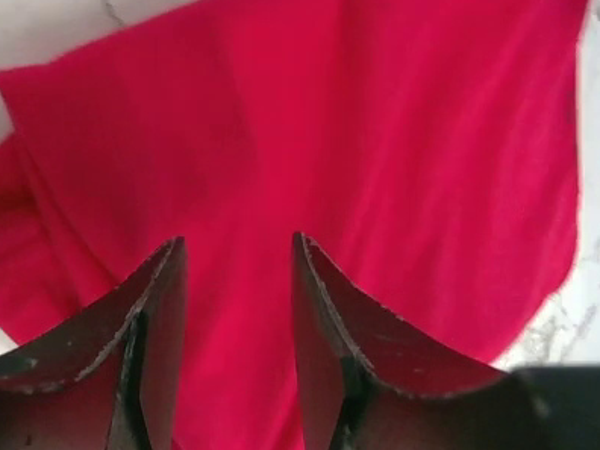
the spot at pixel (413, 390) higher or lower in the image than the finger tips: Lower
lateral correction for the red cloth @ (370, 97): Right
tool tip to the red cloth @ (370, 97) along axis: 67 millimeters
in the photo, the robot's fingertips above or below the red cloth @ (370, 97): Below
